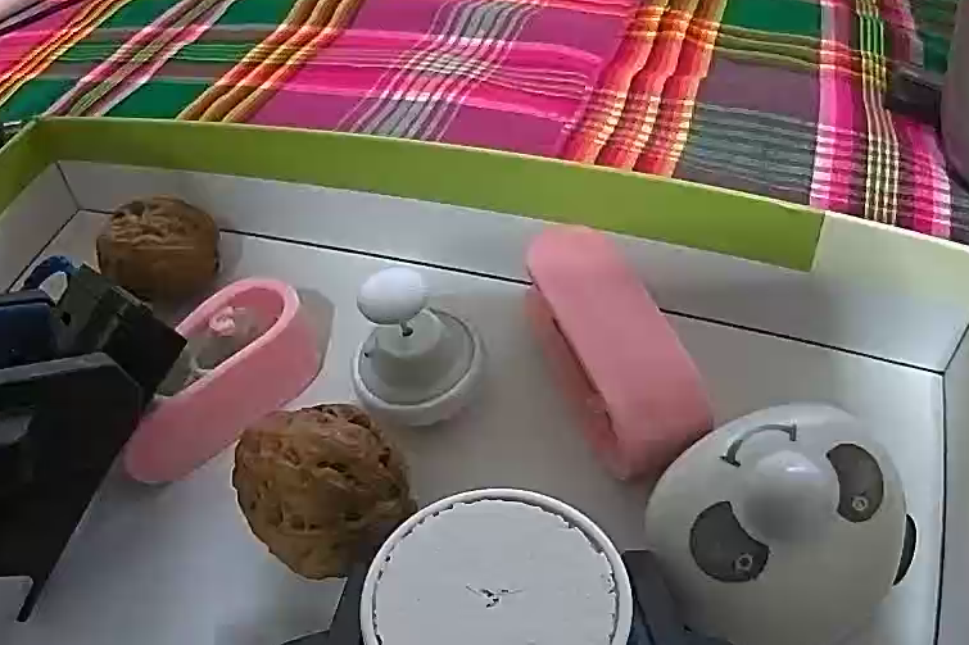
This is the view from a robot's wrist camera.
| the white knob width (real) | 2.3 centimetres |
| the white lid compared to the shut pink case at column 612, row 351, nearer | the white lid |
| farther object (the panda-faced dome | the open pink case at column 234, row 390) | the open pink case |
